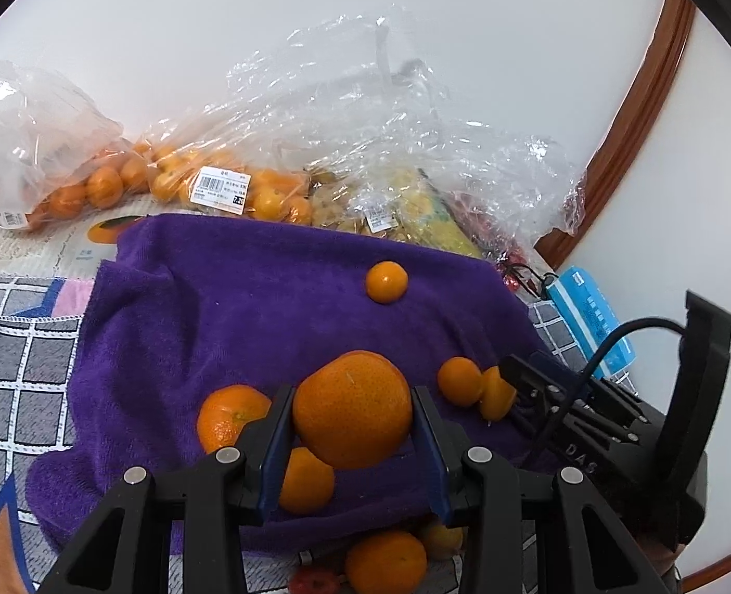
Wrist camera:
* **farther from camera (the point at [426, 85] vs the point at [382, 552]):** The point at [426, 85]
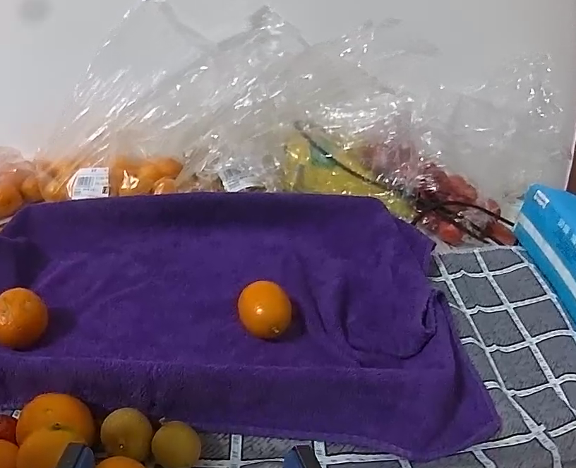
* **farther from camera (the point at [313, 430] vs the point at [76, 304]):** The point at [76, 304]
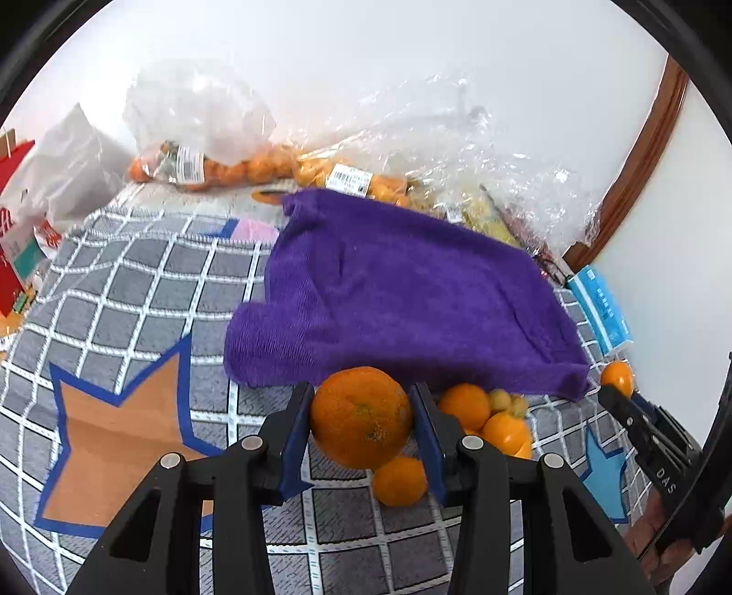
* **farther from camera (the point at [452, 178] vs the point at [277, 203]):** The point at [452, 178]
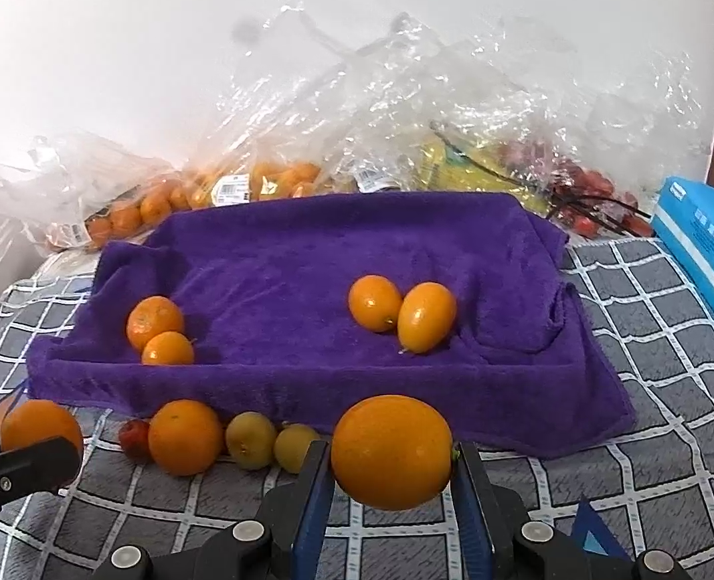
* **farther from camera (the point at [205, 106] vs the point at [159, 499]):** The point at [205, 106]
